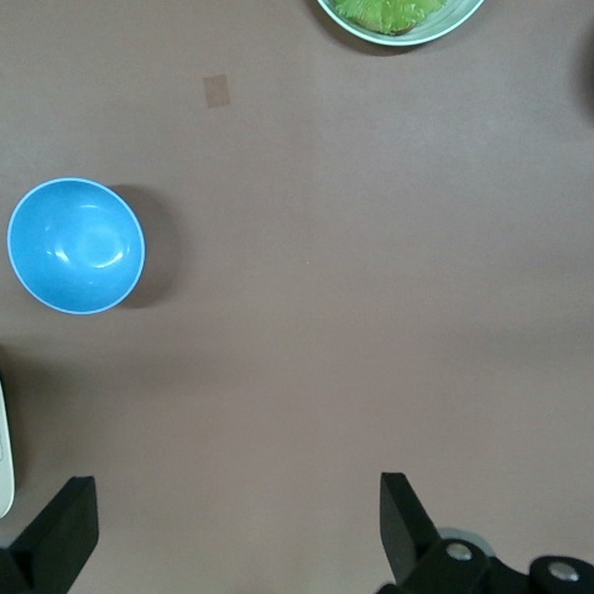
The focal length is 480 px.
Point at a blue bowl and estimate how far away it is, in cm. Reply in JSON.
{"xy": [76, 238], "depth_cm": 51.3}
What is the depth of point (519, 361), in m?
0.56
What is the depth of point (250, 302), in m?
0.54
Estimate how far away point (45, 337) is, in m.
0.55
